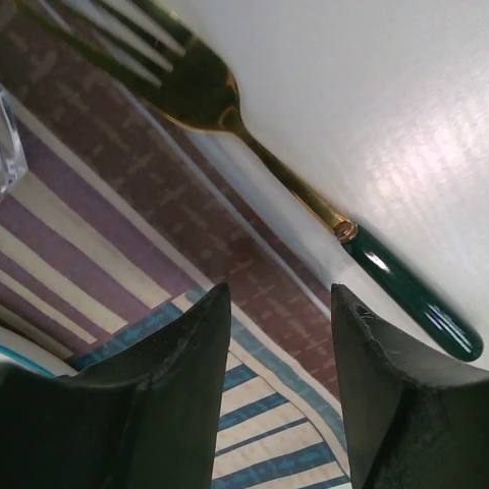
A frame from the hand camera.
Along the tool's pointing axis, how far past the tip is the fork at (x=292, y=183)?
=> Around 19 millimetres
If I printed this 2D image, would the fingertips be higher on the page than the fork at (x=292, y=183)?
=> No
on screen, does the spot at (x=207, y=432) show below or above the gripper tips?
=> Below
